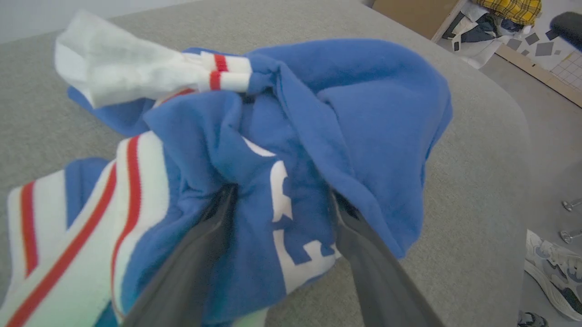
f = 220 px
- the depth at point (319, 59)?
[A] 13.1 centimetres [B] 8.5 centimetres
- A
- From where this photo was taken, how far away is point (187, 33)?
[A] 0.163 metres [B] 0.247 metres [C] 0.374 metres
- B
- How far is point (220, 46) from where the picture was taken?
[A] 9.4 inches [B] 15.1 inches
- A
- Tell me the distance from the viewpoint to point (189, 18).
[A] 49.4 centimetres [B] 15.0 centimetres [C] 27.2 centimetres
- C
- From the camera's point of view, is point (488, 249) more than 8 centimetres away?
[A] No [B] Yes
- B
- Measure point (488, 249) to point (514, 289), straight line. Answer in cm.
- 3.0 centimetres
